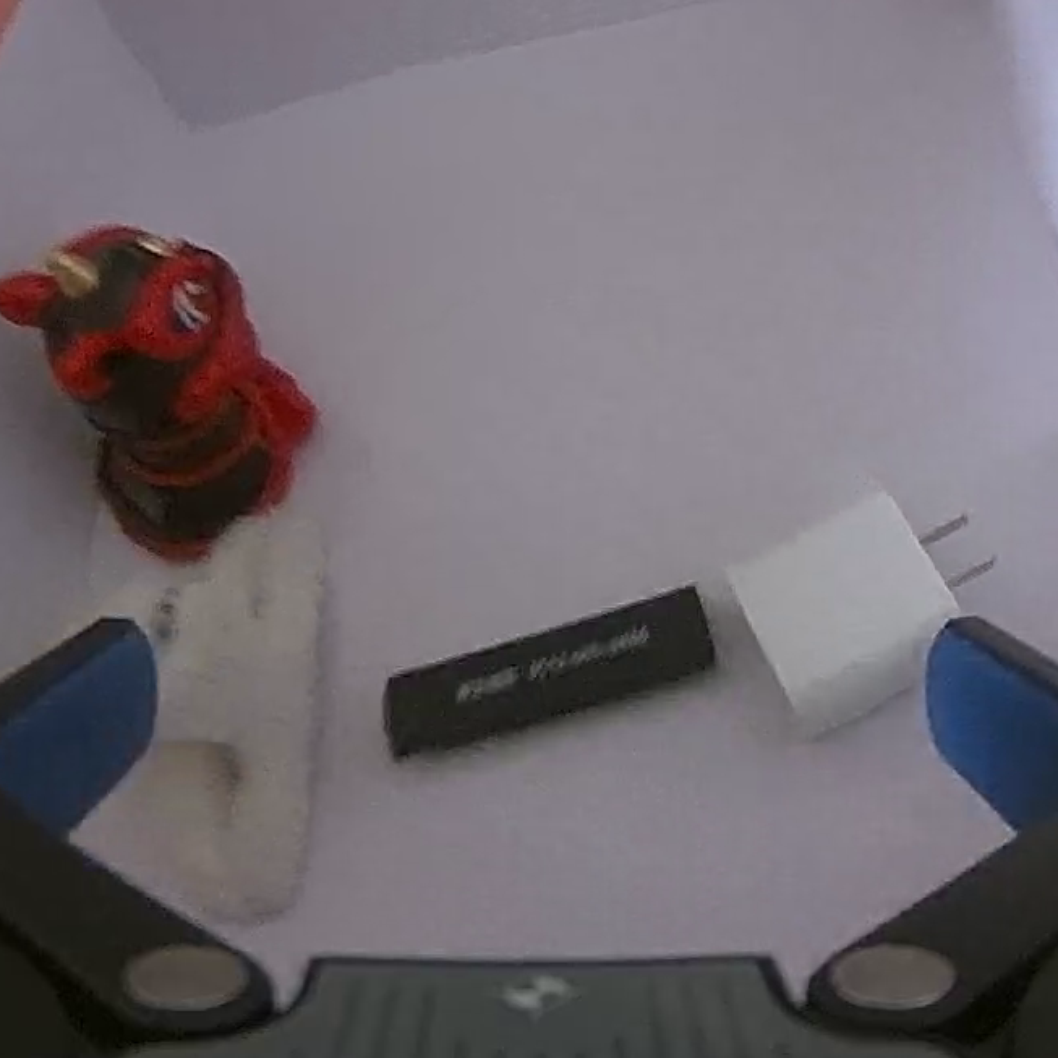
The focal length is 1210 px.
- Moving the toy which way, right or left, would make it more off-centre in the picture?
- Left
- A pointer held at the small white block at <843, 603> should indicate the toy. Which way in the image does it aim horizontally, right or left?
- Left
- Would the small white block at <843, 603> be in the half of this photo touching the neighbouring image if the neighbour went on the right?
- Yes
